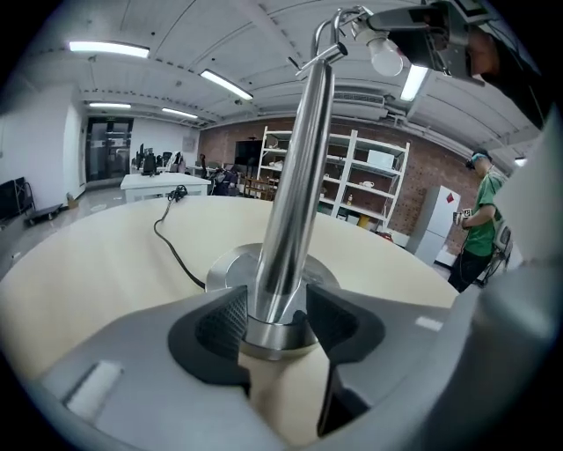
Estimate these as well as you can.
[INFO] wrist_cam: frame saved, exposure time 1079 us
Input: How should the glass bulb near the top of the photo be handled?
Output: Gently, without squeezing hard
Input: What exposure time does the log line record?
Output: 1079 us
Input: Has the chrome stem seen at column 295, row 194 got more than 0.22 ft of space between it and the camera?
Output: yes
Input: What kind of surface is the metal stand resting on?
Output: A pale, rounded tabletop
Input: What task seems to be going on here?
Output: A robot seems to be fitting or removing a light bulb on a metal lamp while a gripper steadies its stand.
